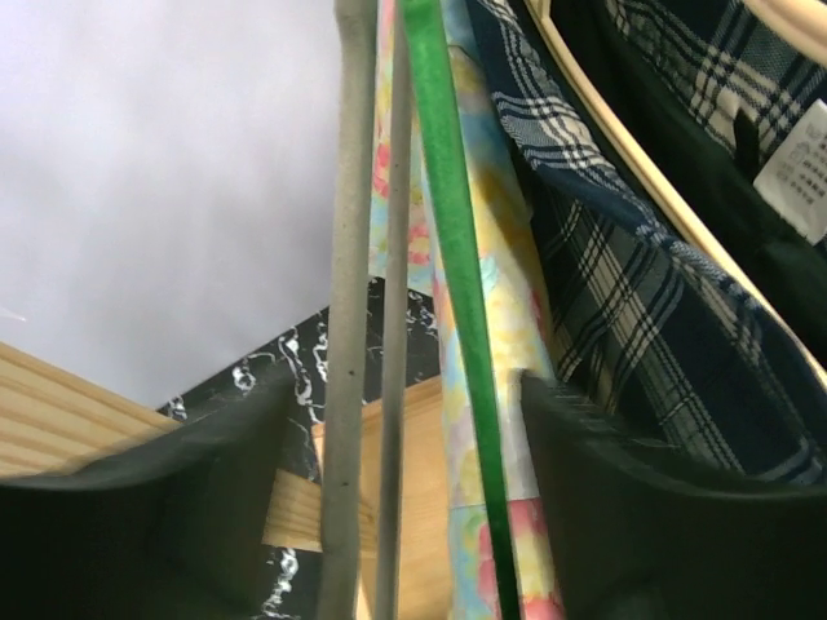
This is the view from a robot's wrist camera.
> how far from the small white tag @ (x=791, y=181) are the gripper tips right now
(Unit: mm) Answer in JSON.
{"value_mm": 135}
